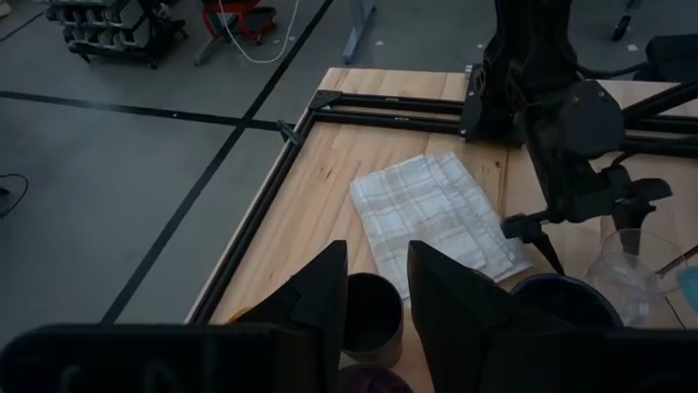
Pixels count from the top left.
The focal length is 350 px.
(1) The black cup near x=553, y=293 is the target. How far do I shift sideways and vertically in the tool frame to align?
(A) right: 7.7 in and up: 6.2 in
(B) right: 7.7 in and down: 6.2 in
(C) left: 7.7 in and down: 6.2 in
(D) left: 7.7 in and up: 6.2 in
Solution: (B)
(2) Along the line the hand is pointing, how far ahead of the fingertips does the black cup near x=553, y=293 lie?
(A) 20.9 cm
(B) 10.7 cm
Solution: (A)
